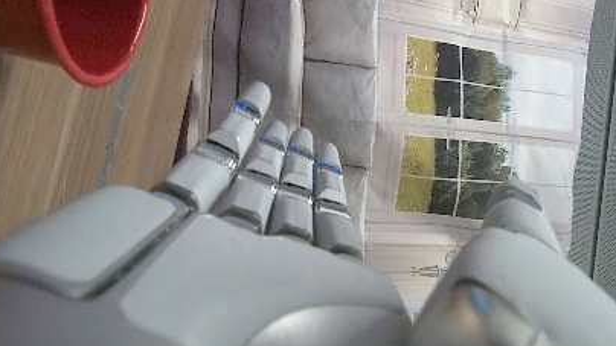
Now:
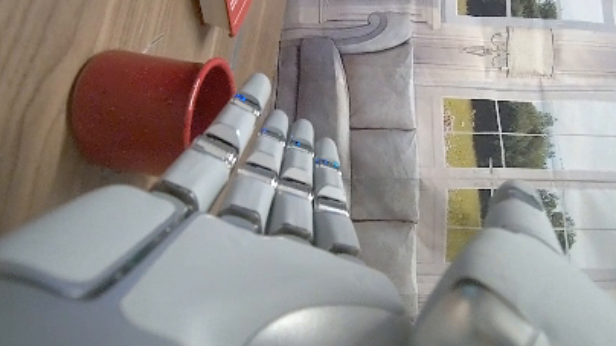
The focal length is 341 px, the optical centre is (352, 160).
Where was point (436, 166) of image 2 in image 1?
[395, 111]
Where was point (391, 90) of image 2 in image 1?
[353, 20]
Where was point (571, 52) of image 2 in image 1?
[536, 4]
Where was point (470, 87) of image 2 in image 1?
[436, 28]
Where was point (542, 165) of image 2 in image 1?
[497, 118]
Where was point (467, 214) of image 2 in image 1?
[421, 163]
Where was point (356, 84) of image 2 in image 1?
[313, 7]
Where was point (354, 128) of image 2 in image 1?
[309, 59]
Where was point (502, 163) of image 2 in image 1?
[460, 113]
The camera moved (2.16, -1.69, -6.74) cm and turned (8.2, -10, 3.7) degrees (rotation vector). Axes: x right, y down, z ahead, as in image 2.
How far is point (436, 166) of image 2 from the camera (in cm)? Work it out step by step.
Same point in image 1: (395, 111)
Lens distortion: small
With the camera's turn undone = (395, 111) rotated by (-8.2, 10, -3.7) degrees = (455, 155)
Shift in x = 455 - 436 = 19 px
Pixels from centre = 455 - 352 = 103 px
Depth = (focal length * move right - pixels from centre * move ahead) / shift = (341 * 2.16 - 103 * (-6.74)) / 19 = (736.56 - (-694.22)) / 19 = 1430.78 / 19 = 75.3 cm
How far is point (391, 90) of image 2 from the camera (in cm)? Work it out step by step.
Same point in image 1: (353, 20)
Lens distortion: small, but non-square pixels can throw off triangulation
Depth ≈ 78.6 cm
